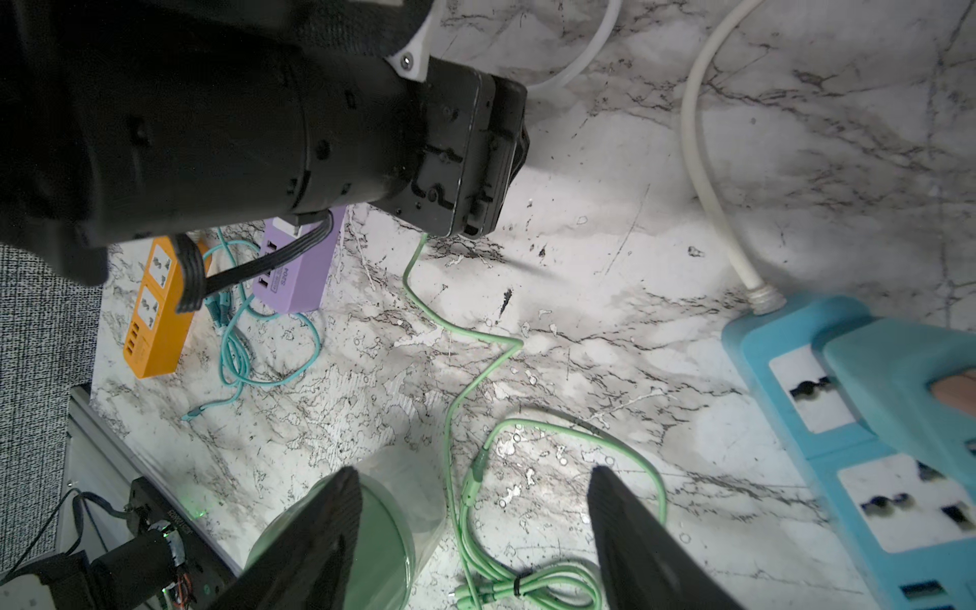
Input: How much left-right adjustment before the fingers are lined up with the blue power strip at pixel column 845, row 423, in metres? Leave out the unit. Positive means right.
Output: +0.158
Input: How far away does the blue power strip at pixel column 845, row 423 sit from the point where this was shot, in metres? Leave out the unit.
Output: 0.147
